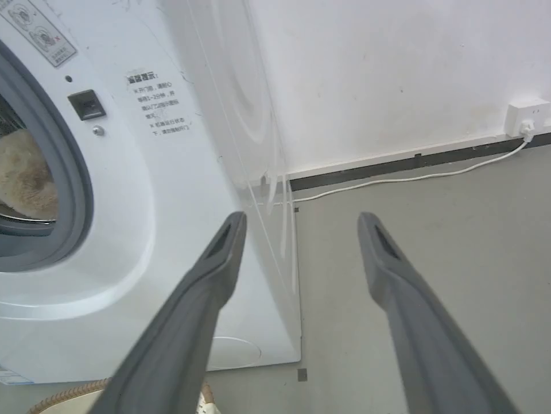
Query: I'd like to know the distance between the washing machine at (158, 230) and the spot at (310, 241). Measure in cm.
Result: 48.3 cm
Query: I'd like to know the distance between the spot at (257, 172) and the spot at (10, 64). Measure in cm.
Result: 25.2 cm
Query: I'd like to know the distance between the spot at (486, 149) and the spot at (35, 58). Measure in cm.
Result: 98.5 cm
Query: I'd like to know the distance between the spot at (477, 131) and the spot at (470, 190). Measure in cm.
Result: 18.5 cm
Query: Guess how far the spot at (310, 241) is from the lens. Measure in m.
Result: 0.723 m
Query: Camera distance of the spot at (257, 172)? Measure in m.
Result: 0.381 m
